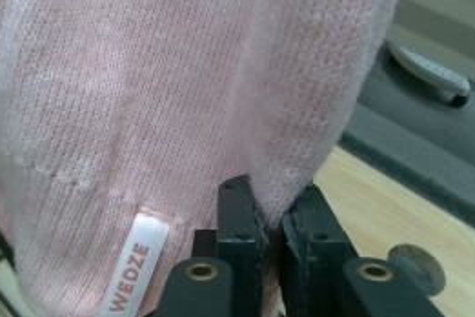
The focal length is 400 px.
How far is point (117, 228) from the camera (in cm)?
14.1
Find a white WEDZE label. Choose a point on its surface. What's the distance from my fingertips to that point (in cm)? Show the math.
Where the fingertips would meet: at (263, 206), depth ≈ 11.2 cm
White WEDZE label: at (137, 274), depth ≈ 14.3 cm
Forward = object depth − fingertip depth = 14.3 − 11.2 = 3.1 cm
Right of the fingertips ≈ -4.3 cm
Down from the fingertips ≈ 2.6 cm
Straight-line distance = √(forward² + right² + down²) = √(3.1² + (-4.3)² + 2.6²) = 5.9 cm
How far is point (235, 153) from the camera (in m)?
0.115
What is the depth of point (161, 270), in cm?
14.4
